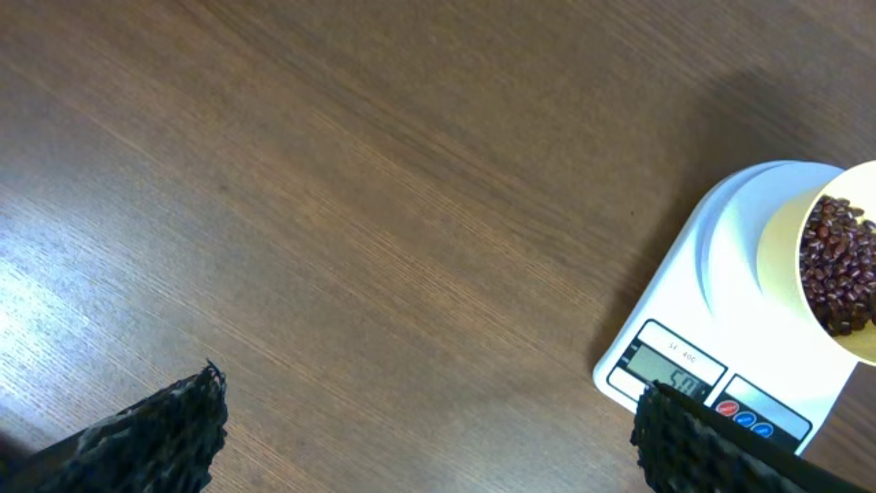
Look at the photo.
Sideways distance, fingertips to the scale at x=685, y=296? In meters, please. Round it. right: 0.17 meters
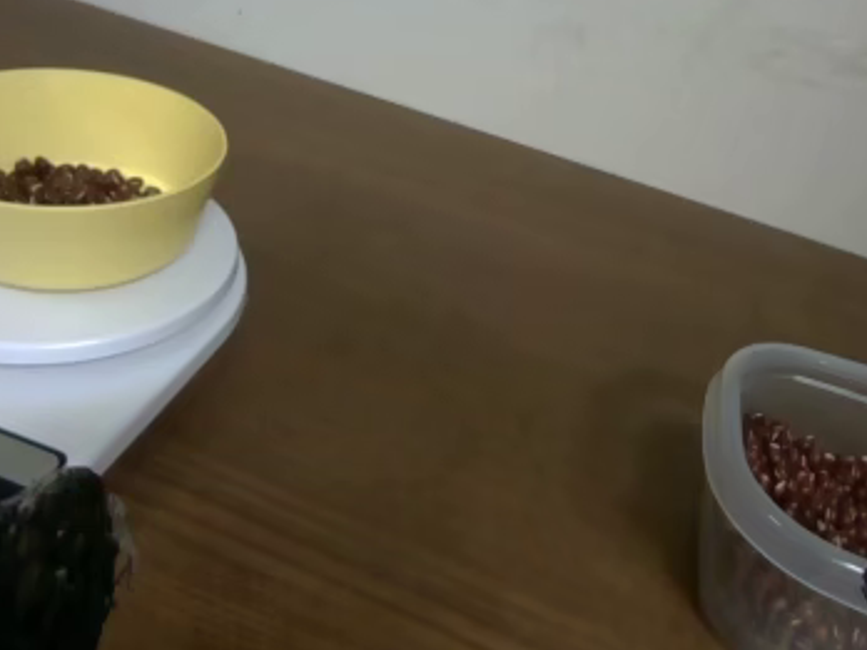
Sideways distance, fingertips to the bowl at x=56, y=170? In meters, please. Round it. left: 0.20 meters
